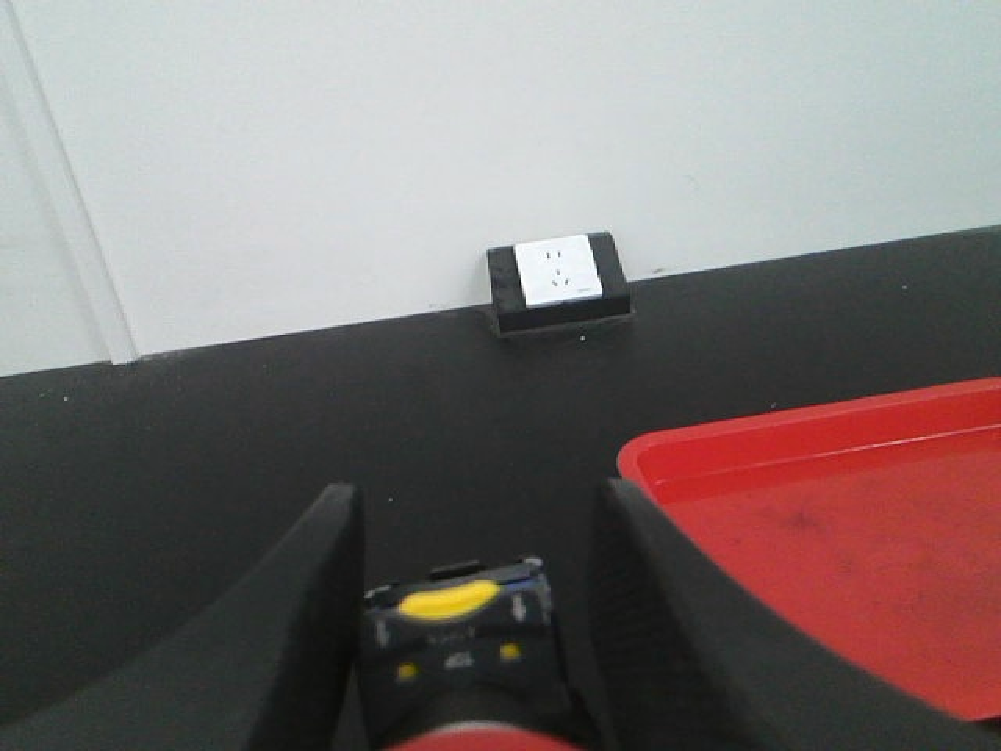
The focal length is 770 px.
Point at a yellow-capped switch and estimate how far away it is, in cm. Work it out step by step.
Location: (457, 601)
Edge pixels: (401, 611), (499, 592)
Size in pixels = √((499 - 401)² + (611 - 592)²) = 100 px
Real size ≈ 1.3 cm
Distance from the camera = focal length × real size / size in pixels = 770 × 1.3 / 100 = 10.0 cm
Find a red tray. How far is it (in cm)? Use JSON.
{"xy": [853, 512], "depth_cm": 52.6}
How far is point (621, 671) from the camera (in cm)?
10.4
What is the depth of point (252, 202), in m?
0.848
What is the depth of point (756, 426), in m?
0.581
